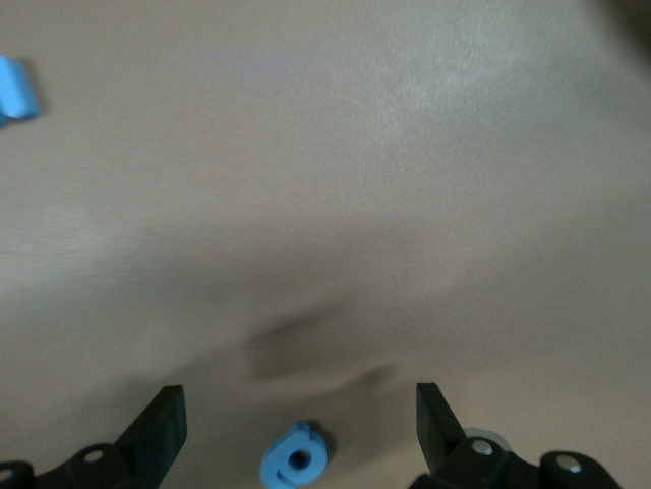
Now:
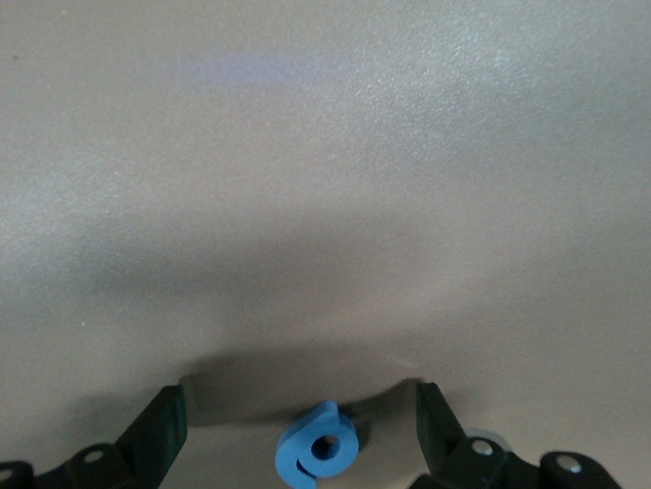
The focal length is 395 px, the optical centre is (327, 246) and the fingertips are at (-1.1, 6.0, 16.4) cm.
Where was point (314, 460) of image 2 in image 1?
[291, 471]
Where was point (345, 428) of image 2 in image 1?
[315, 443]
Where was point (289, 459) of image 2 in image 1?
[271, 470]
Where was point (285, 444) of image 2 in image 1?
[267, 458]
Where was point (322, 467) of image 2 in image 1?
[299, 475]
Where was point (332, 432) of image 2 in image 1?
[304, 447]
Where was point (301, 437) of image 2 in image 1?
[279, 452]
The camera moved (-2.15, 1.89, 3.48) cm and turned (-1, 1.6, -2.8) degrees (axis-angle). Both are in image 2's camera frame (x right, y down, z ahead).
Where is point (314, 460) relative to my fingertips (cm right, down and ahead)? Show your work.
In image 1: (291, 471)
Lens distortion: small
With the camera's turn undone = (291, 471) rotated by (1, -1.6, 2.8) degrees = (270, 460)
Shift in x = 270 − 314 = -44 px
Pixels from centre = 270 − 327 = -57 px
Depth = (focal length × move right − pixels from centre × move ahead) / shift = (395 × (-2.15) − (-57) × 3.48) / (-44) = (-849.25 − (-198.36)) / (-44) = -650.89 / (-44) = 14.8 cm
Right of the camera = (x − centre x) × depth / focal length = (314 − 327) × 14.8 / 395 = -0.5 cm
Down from the camera = (y − centre y) × depth / focal length = (460 − 246) × 14.8 / 395 = 8.0 cm
Offset = (right, down, depth) − fingertips = (-0.5, 8.0, 14.8) − (-1.1, 6.0, 16.4) = (0.6, 2.0, -1.6) cm
Between the fingers? no
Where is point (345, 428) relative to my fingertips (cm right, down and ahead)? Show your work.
In image 1: (315, 443)
Lens distortion: small
With the camera's turn undone = (315, 443) rotated by (1, -1.6, 2.8) degrees = (295, 434)
Shift in x = 295 − 345 = -50 px
Pixels from centre = 295 − 327 = -32 px
Depth = (focal length × move right − pixels from centre × move ahead) / shift = (395 × (-2.15) − (-32) × 3.48) / (-50) = (-849.25 − (-111.36)) / (-50) = -737.89 / (-50) = 14.8 cm
Right of the camera = (x − centre x) × depth / focal length = (345 − 327) × 14.8 / 395 = 0.7 cm
Down from the camera = (y − centre y) × depth / focal length = (428 − 246) × 14.8 / 395 = 6.8 cm
Offset = (right, down, depth) − fingertips = (0.7, 6.8, 14.8) − (-1.1, 6.0, 16.4) = (1.8, 0.8, -1.6) cm
Between the fingers? yes
